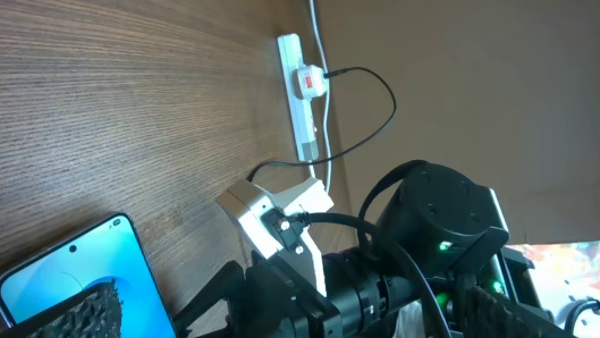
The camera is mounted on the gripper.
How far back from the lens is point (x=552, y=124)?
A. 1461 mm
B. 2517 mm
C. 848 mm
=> C.
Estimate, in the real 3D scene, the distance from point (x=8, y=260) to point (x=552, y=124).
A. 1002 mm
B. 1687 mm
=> A.
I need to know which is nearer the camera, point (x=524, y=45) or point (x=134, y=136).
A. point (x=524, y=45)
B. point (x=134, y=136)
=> B.
